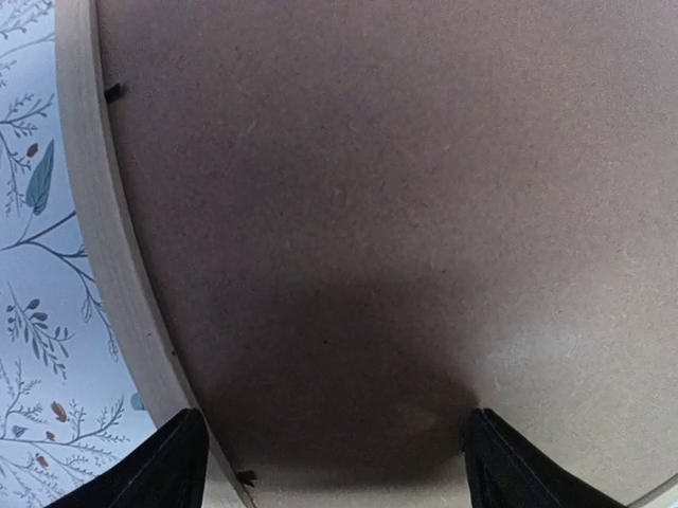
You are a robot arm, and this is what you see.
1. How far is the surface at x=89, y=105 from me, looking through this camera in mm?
Approximately 89 millimetres
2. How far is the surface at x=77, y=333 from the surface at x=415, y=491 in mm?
Approximately 144 millimetres
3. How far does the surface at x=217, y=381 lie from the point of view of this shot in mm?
Approximately 98 millimetres
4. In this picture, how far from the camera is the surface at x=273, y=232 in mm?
Approximately 92 millimetres
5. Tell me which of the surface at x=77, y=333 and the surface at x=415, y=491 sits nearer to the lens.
The surface at x=415, y=491
